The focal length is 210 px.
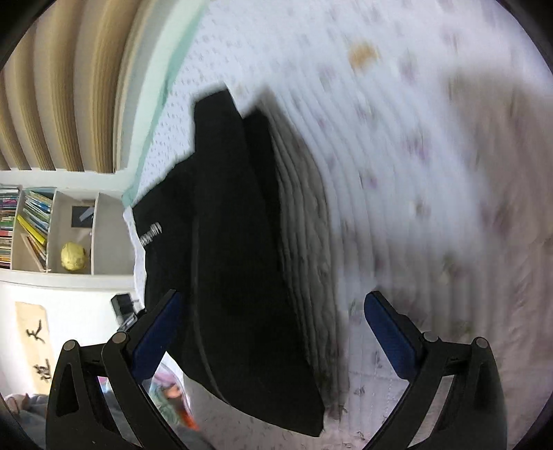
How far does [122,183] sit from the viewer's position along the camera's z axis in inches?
40.76

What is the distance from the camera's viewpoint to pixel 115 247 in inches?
45.83

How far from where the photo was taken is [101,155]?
73.5 centimetres

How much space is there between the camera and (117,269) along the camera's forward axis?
3.730ft

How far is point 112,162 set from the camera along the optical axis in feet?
2.689

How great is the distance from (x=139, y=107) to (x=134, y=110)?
26mm

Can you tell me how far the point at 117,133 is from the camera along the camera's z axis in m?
0.679

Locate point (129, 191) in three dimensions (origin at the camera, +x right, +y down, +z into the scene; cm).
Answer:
(-92.6, -26.8, 110.8)

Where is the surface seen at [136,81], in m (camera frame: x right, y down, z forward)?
(-0.512, -0.555, 0.508)

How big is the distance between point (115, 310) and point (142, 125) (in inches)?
30.12

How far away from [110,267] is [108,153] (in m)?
0.757

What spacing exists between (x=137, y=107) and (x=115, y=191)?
694 mm

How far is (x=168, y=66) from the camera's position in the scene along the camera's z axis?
1.625 feet

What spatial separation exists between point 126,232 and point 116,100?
984 mm

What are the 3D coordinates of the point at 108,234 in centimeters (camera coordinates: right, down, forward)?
(-113.3, 0.1, 113.1)

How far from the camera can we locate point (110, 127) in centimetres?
63.0

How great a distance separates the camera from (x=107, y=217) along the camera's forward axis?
1.143m
